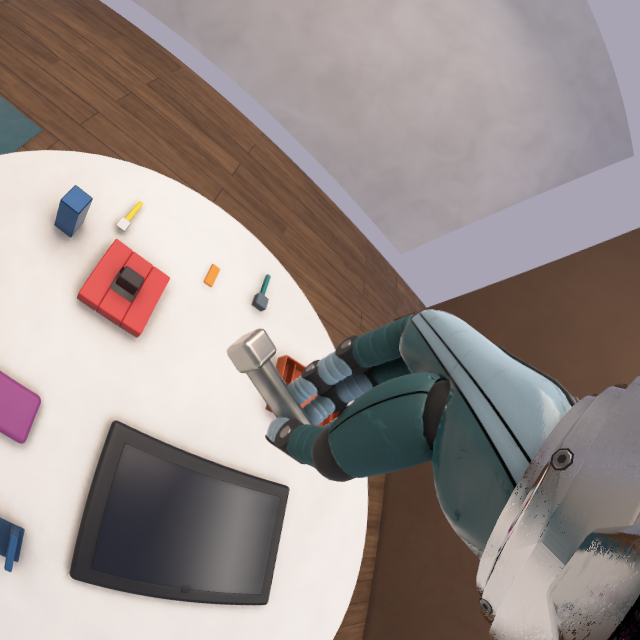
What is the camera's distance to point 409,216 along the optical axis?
2725 millimetres

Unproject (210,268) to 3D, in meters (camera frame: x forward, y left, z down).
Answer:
(0.463, 0.162, -0.076)

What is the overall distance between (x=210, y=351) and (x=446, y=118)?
2.378 m

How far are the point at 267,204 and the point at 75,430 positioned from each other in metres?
1.717

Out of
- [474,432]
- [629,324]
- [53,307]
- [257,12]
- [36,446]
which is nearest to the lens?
[474,432]

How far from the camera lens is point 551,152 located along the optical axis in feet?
6.205

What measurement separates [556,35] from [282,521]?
281.5cm

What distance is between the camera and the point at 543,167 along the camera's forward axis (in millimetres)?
2017

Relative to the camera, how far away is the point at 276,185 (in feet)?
6.278

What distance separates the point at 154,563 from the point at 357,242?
2.432m

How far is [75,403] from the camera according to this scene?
0.272m

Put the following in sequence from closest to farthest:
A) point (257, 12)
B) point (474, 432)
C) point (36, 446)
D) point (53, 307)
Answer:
point (474, 432), point (36, 446), point (53, 307), point (257, 12)

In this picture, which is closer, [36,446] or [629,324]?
[36,446]

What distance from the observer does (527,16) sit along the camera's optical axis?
114.2 centimetres

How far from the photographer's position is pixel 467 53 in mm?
1504

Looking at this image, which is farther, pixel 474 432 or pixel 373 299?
pixel 373 299

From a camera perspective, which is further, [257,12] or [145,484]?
[257,12]

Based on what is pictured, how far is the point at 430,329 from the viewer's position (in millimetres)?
101

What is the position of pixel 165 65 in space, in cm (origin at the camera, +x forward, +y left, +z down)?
(144.0, 95.5, -157.4)

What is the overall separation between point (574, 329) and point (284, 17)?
2646 millimetres

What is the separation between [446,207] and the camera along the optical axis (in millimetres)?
2569

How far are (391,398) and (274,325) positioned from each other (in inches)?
18.21

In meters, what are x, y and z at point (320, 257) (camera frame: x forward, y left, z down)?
(2.030, -0.003, -0.391)
